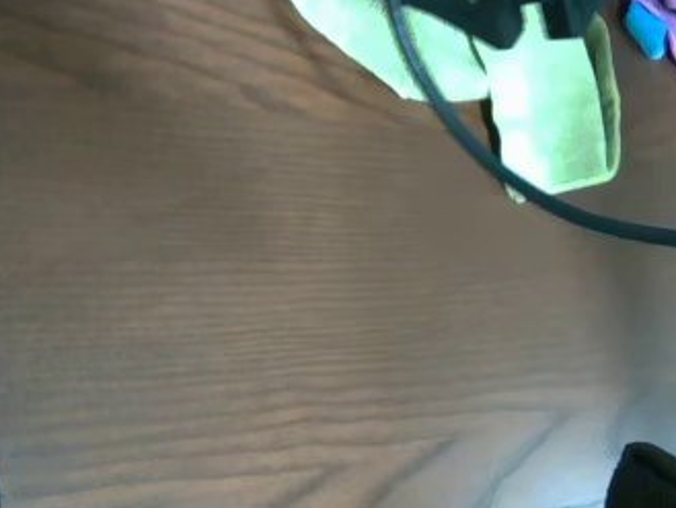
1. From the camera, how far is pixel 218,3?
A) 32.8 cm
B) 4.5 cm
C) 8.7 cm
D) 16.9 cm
A) 32.8 cm
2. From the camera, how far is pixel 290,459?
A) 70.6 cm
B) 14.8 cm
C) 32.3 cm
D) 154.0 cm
C) 32.3 cm
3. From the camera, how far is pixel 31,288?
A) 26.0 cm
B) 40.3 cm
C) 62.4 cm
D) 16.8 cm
A) 26.0 cm
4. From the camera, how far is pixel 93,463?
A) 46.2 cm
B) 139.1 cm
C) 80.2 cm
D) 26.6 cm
D) 26.6 cm
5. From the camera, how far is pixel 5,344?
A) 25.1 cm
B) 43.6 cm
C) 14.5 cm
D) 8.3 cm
A) 25.1 cm
